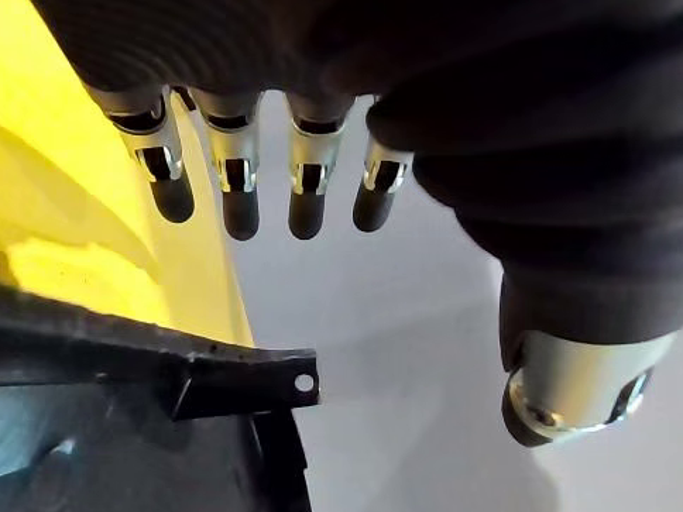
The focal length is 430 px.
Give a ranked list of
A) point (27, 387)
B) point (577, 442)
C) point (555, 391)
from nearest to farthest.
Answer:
1. point (27, 387)
2. point (555, 391)
3. point (577, 442)

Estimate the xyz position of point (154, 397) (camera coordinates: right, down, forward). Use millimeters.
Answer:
(-41, 31, 89)

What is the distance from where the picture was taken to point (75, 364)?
67 mm

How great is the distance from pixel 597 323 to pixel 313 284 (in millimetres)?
516

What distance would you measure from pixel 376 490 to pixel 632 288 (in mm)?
552

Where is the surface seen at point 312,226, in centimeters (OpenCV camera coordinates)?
(-1.5, -1.5, 21.8)

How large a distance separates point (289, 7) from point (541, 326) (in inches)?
3.35

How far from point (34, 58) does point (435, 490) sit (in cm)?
58.6

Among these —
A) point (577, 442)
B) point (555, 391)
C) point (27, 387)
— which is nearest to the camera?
point (27, 387)

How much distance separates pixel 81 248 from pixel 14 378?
0.295ft

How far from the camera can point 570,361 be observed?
0.104 metres

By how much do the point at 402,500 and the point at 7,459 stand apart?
1.882 ft

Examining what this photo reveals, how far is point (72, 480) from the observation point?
0.073 metres

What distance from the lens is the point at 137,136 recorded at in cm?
11.2

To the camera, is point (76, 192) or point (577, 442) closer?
point (76, 192)

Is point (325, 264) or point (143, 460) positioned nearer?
point (143, 460)

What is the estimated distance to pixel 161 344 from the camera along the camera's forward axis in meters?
0.083

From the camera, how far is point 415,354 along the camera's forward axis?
57.4cm

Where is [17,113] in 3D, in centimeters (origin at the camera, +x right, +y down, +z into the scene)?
(-9.8, -4.3, 13.1)

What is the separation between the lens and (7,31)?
0.136 m

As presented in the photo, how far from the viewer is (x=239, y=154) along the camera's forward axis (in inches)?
6.07

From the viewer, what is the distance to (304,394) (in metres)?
0.103

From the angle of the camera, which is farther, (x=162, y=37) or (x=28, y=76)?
(x=28, y=76)
